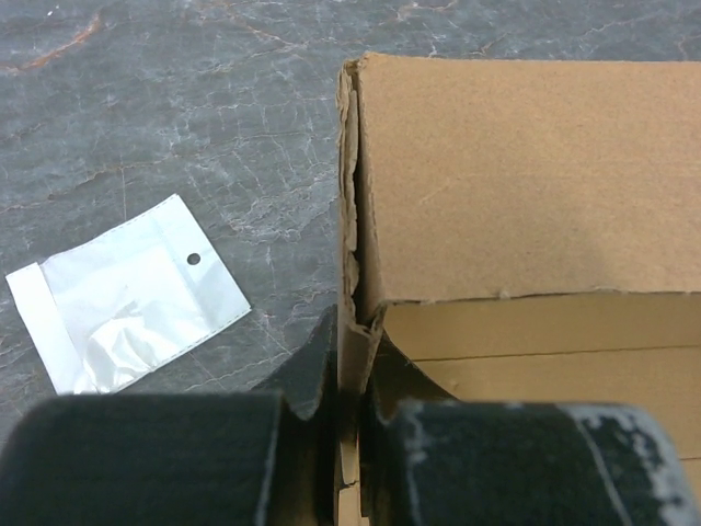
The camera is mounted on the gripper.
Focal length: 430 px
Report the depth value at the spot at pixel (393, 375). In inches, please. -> The estimated depth of the spot at pixel (393, 375) from the camera is 3.5 inches.
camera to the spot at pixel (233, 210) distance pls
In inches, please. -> The z-distance from the camera to the spot at pixel (233, 210) is 11.1 inches.
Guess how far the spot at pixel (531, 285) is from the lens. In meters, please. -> The spot at pixel (531, 285) appears at a camera distance of 0.066 meters.
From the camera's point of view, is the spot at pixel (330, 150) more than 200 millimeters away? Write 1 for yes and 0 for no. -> 1
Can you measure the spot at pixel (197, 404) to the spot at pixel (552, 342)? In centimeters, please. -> The segment joining the spot at pixel (197, 404) and the spot at pixel (552, 342) has a length of 22.4 centimeters.
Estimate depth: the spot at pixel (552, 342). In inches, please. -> Seen from the camera, the spot at pixel (552, 342) lies at a depth of 8.8 inches.
